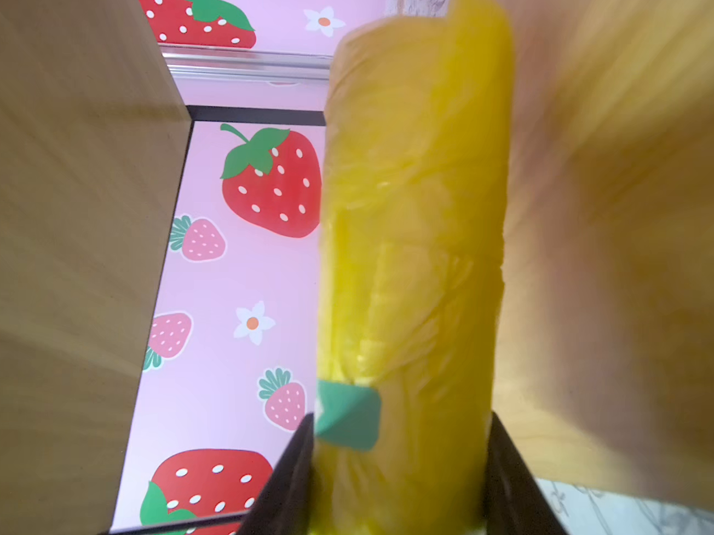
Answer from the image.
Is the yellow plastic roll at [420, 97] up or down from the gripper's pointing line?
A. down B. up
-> B
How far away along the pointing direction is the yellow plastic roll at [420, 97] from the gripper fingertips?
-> 1.6cm
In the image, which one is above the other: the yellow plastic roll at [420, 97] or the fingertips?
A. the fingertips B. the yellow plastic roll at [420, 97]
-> B
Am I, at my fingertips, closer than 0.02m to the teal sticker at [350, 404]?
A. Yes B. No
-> B
